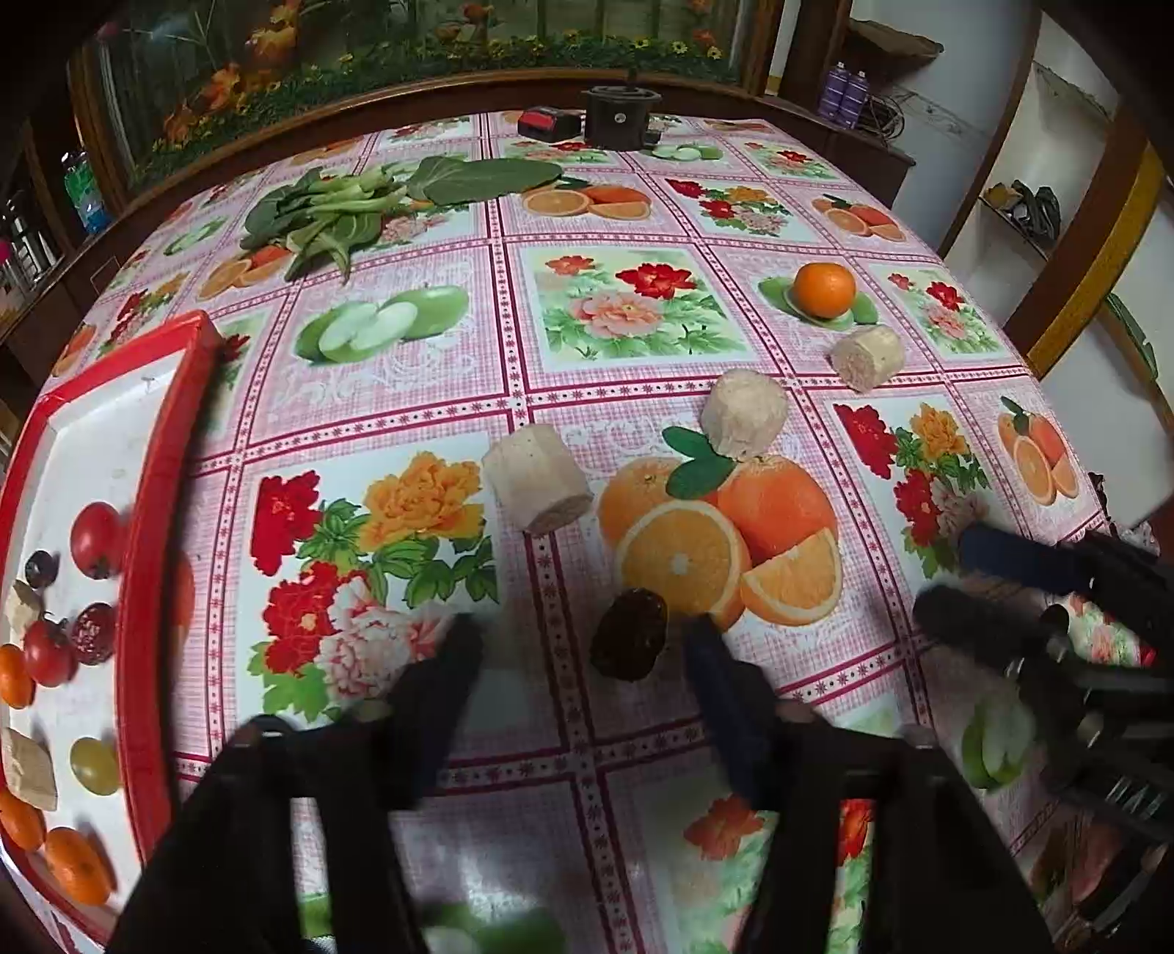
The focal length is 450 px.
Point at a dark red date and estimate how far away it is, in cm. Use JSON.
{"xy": [629, 635], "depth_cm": 11.3}
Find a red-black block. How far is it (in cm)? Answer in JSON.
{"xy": [551, 122], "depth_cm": 30.3}
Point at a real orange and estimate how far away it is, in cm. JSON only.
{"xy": [824, 288], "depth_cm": 18.8}
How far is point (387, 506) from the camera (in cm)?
14.1
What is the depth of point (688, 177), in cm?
29.4
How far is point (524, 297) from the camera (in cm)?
19.3
